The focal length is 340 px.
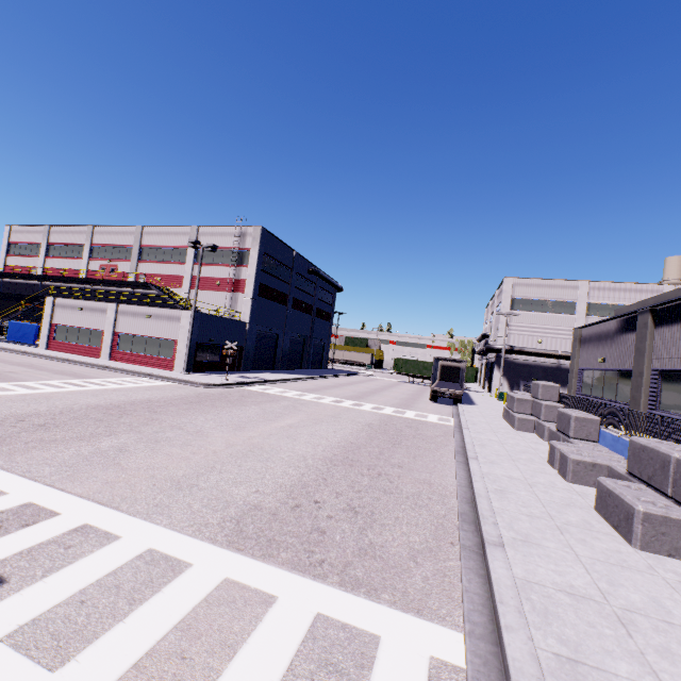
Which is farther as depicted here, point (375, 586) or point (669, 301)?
point (669, 301)

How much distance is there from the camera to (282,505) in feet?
23.5

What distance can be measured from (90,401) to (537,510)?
16480mm

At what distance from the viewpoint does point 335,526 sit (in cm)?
662

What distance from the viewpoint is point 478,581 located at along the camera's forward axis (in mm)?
5332

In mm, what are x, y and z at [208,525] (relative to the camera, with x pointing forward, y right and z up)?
(6098, -2372, -3306)

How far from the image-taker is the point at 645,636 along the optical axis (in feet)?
14.1

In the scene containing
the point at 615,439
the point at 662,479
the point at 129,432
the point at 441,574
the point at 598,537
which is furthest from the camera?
the point at 615,439

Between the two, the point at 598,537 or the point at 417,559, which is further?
the point at 598,537

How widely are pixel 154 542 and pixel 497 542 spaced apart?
5880 millimetres

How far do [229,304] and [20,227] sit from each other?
3630 cm

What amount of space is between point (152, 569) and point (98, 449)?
225 inches

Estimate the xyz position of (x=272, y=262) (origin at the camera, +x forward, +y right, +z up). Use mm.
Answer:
(38281, -7596, 8793)

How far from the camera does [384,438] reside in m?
14.2

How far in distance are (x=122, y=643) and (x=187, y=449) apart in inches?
262

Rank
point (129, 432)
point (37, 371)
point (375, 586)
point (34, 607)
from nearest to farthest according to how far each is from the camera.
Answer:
point (34, 607)
point (375, 586)
point (129, 432)
point (37, 371)

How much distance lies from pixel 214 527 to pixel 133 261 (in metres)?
42.2

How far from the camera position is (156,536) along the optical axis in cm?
557

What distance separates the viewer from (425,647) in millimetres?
4055

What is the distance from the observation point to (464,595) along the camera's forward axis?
4965 millimetres

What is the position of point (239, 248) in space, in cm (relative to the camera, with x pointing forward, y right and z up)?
(3569, -1054, 965)

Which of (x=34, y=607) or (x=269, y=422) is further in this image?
(x=269, y=422)

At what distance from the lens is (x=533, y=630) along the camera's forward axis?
13.7 feet
